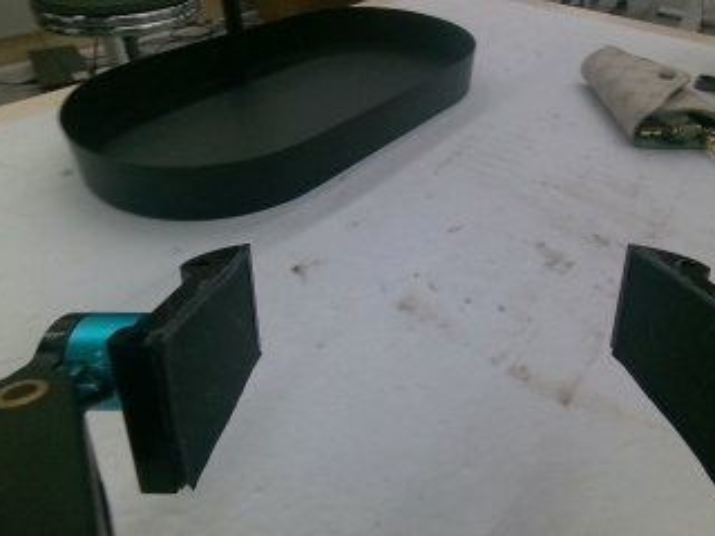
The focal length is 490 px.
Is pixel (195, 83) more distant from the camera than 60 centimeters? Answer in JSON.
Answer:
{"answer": false}
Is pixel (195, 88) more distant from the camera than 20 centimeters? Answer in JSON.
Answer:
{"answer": true}
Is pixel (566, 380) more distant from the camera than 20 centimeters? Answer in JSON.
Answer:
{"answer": false}
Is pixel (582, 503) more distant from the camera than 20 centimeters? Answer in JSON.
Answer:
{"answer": false}
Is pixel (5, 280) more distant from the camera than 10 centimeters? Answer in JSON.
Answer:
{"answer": true}
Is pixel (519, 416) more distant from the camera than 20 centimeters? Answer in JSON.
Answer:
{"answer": false}
